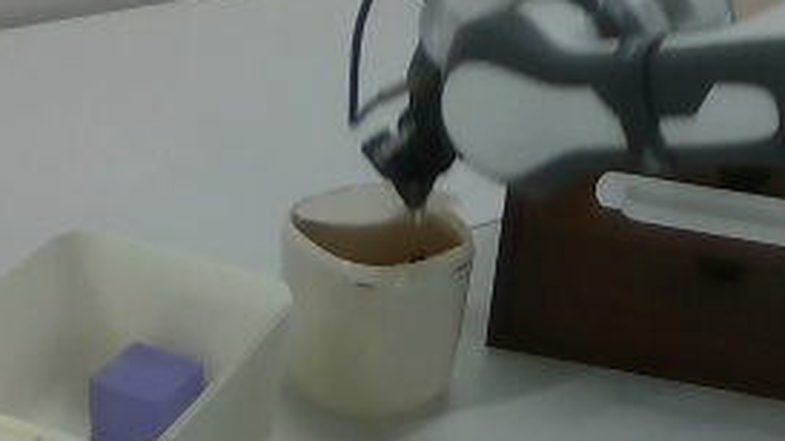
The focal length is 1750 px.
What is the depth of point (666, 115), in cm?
84.4
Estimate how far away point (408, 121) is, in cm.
113.8
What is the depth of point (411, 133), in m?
1.138
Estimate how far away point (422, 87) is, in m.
1.106
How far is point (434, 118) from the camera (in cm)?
111.5
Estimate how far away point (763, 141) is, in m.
0.819
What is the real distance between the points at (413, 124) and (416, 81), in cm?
3.4
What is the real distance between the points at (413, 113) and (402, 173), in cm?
5.3
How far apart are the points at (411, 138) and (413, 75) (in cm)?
4.3
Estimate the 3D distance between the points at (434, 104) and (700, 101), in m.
0.307
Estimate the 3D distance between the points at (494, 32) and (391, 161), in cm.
24.3
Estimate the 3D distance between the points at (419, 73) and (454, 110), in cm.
18.2
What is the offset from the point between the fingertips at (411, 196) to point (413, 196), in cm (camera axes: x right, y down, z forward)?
0.2, 0.2, -1.6
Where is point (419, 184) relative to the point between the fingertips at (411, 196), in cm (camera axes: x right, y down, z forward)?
0.6, -0.5, -2.9
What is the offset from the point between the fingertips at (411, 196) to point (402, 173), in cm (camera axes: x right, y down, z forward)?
-0.6, -0.6, -8.3
